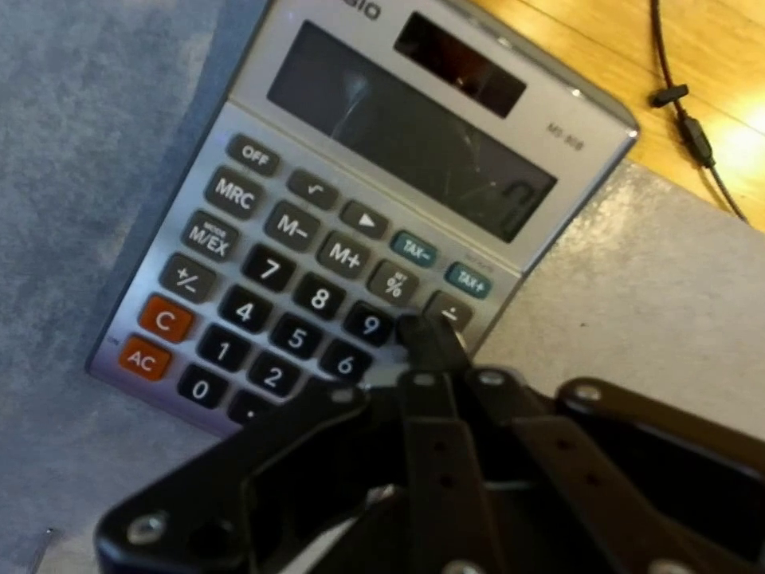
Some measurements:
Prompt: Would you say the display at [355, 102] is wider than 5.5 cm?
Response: no

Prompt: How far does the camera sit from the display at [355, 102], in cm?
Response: approximately 16.2 cm

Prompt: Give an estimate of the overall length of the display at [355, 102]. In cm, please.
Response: approximately 8.3 cm

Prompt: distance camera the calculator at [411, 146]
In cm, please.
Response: approximately 16.6 cm

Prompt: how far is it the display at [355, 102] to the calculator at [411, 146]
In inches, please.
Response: approximately 0.8 in

